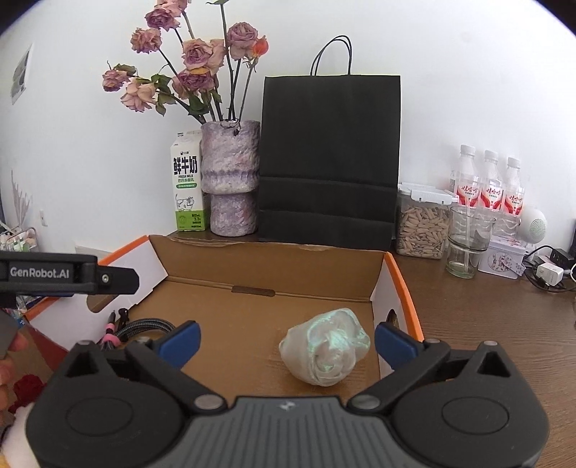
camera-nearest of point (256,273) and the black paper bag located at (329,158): Point (256,273).
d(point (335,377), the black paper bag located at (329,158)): 36.7 cm.
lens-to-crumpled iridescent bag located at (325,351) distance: 19.1 cm.
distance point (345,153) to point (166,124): 50.4 cm.
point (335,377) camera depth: 19.0 cm.
